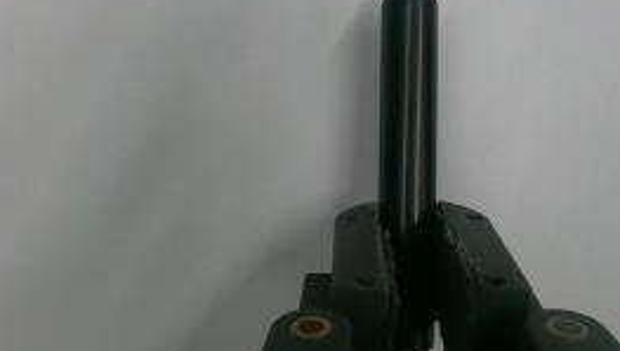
What distance separates the slim black rod from the camera, in mm? Use a full sentence. Answer: Measured from the camera, the slim black rod is 90 millimeters away.
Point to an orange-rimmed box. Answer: I don't see any orange-rimmed box in this image.
